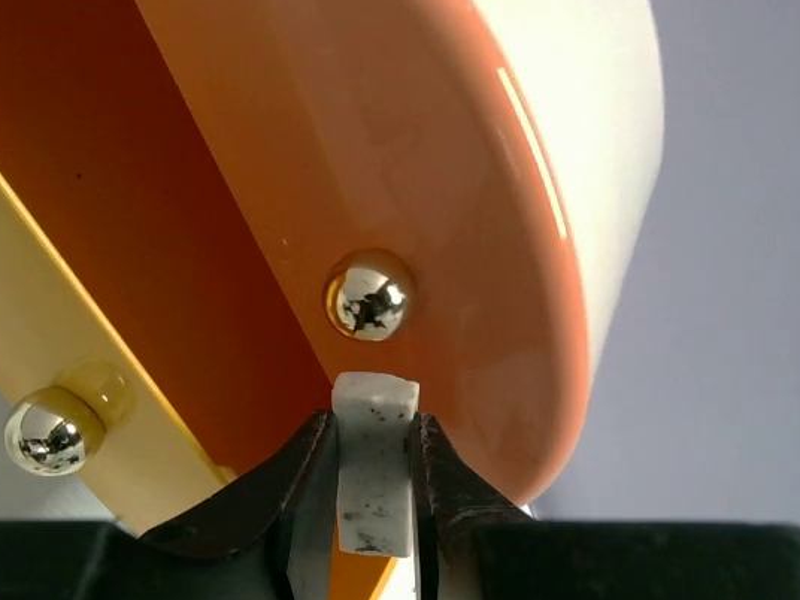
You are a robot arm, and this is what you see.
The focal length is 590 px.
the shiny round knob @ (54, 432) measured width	2.1 cm.
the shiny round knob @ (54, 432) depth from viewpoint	14.5 cm.
